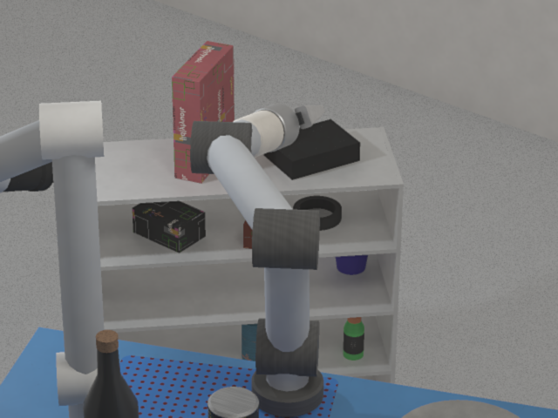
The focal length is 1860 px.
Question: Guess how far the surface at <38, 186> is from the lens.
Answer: The surface at <38, 186> sits about 272 cm away.

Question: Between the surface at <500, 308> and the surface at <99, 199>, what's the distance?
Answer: roughly 142 cm

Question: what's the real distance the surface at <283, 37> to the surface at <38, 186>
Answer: Looks like 332 cm.

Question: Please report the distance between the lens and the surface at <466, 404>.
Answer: 283 cm from the camera.

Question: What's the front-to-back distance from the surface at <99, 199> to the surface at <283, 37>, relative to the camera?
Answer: 233 cm, approximately.

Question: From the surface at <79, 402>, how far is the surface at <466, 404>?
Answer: ~60 cm

